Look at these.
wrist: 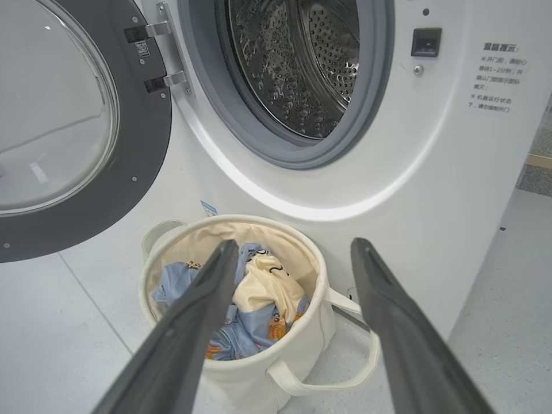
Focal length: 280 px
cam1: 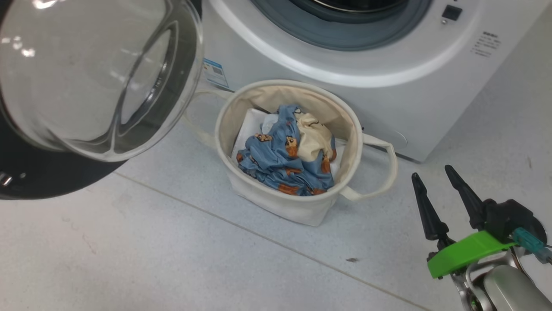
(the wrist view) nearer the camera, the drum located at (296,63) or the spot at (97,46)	the spot at (97,46)
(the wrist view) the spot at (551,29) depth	17.7 cm
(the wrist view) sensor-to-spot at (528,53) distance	19.2 cm
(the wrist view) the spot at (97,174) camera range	49.4 cm
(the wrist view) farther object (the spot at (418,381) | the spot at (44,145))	the spot at (44,145)
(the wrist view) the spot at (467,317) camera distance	53.1 cm
